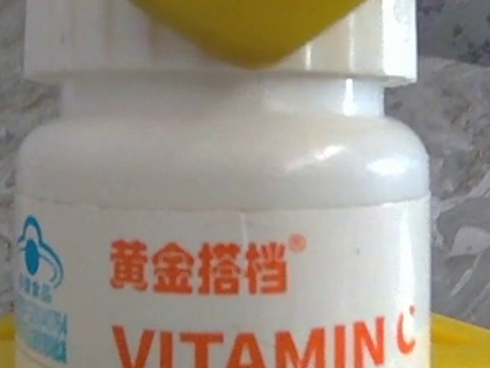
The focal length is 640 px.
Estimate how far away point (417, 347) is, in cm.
6.0
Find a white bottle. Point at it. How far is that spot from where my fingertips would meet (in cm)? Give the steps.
Where the fingertips would meet: pixel (221, 340), depth ≈ 9.3 cm
White bottle: pixel (224, 219), depth ≈ 5.2 cm
Ahead = object depth - fingertip depth = 5.2 - 9.3 = -4.1 cm
Right of the fingertips ≈ 0.0 cm
Down from the fingertips ≈ -2.5 cm
Total distance = sqrt(ahead^2 + right^2 + down^2) = sqrt((-4.1)^2 + 0.0^2 + (-2.5)^2) = 4.8 cm
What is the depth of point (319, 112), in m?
0.057
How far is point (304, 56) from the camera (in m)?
0.055
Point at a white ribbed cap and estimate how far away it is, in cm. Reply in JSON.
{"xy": [85, 28], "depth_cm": 5.7}
